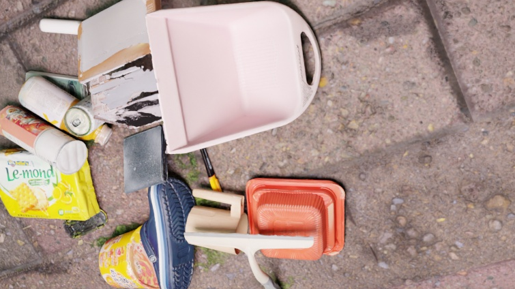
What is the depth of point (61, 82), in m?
1.249
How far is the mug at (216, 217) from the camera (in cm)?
122.7
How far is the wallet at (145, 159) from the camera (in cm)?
122.0
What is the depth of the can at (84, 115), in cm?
117.0
